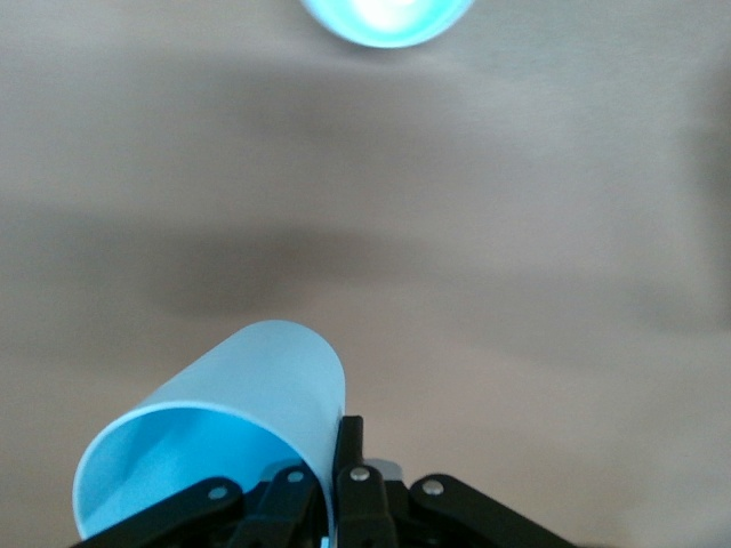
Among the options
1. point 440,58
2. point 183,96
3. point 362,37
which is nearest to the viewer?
point 362,37

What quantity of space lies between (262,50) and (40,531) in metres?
0.54

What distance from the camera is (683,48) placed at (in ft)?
0.81

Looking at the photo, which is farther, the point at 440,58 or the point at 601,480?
the point at 601,480

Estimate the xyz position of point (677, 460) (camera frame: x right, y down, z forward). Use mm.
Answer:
(254, 152, 359)

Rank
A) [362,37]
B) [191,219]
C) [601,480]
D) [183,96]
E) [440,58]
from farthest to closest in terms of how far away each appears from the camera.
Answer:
[601,480] > [191,219] > [183,96] > [440,58] > [362,37]

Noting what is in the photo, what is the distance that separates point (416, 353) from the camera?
340 mm

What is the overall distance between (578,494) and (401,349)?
0.699ft

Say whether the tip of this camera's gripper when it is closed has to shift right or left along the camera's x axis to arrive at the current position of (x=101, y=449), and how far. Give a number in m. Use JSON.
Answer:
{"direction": "left", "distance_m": 0.069}

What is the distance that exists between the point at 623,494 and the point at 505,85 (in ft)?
1.16

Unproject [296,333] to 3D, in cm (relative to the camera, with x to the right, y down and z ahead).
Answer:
(-2.9, 2.3, 17.6)

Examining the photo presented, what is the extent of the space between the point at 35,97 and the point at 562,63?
333 mm

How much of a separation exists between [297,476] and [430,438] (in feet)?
0.92

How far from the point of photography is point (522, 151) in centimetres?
27.5

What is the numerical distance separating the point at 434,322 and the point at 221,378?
0.725 feet

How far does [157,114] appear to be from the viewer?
0.937 ft

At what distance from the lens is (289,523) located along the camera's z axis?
0.296ft

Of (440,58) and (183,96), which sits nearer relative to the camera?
(440,58)

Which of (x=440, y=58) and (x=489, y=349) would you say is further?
(x=489, y=349)

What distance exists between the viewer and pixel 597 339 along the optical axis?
32.2 centimetres

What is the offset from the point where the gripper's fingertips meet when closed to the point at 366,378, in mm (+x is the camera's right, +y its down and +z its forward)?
(9, 22, 190)

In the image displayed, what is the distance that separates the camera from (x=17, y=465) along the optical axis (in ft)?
1.42

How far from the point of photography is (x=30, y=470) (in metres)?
0.43

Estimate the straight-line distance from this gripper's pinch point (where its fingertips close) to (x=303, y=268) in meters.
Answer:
0.17

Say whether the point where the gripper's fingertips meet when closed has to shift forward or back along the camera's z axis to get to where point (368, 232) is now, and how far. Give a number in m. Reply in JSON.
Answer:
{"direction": "forward", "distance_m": 0.142}

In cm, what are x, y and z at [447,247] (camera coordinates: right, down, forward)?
(5.4, -2.0, 30.4)

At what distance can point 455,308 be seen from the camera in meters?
0.32
